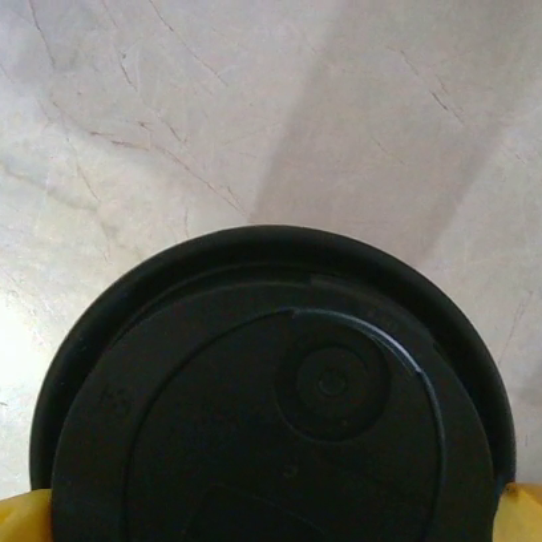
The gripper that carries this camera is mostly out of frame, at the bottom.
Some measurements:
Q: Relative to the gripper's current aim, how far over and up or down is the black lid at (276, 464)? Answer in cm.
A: left by 0.1 / up by 1.6
